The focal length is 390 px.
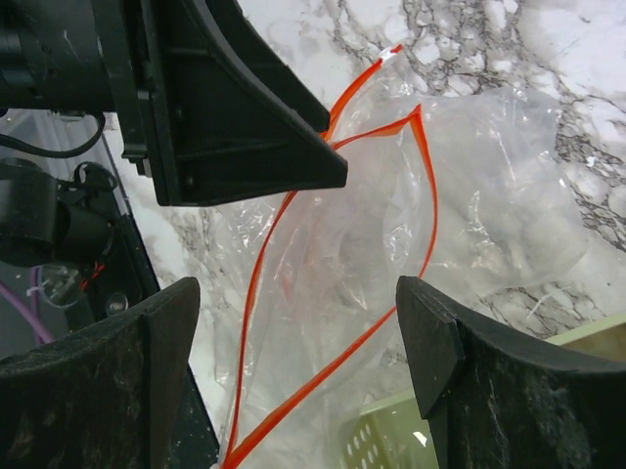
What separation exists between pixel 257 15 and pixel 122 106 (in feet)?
1.167

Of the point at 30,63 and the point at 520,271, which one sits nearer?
the point at 30,63

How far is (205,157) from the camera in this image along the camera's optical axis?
0.161m

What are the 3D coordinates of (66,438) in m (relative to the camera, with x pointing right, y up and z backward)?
(-0.044, -0.036, -0.068)

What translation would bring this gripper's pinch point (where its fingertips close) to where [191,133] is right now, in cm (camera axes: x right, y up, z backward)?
(-4.4, 6.1, -0.9)

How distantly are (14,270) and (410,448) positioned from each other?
50.9cm

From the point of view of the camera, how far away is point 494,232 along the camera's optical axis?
0.311 meters

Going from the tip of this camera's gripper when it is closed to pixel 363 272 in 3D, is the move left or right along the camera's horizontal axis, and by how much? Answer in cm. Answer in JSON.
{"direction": "right", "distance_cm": 4.9}

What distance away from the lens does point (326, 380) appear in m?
0.327

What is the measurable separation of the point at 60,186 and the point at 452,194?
0.447m

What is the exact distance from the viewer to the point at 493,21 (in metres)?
0.347

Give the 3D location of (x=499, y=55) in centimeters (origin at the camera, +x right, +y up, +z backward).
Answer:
(16.4, 16.1, -33.9)

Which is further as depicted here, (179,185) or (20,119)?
(20,119)

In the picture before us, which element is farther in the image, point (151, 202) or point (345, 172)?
point (151, 202)

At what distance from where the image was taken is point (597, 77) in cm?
30.9

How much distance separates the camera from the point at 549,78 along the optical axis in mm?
321

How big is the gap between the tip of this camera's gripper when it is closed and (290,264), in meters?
0.216

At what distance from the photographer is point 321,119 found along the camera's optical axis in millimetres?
236

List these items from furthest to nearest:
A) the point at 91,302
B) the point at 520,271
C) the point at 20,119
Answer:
the point at 20,119 → the point at 91,302 → the point at 520,271

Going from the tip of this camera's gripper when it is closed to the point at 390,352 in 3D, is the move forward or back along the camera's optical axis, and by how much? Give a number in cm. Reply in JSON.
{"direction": "forward", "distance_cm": 16.9}

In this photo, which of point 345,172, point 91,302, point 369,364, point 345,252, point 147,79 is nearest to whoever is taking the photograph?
point 147,79

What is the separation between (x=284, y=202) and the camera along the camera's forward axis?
0.372 metres

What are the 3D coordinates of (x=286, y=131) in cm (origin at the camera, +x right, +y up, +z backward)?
(-1.2, 4.5, -16.5)

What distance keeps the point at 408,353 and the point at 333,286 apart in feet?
0.700

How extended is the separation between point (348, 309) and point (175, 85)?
242 mm

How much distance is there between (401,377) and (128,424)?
0.848ft

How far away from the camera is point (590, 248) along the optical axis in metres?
0.286
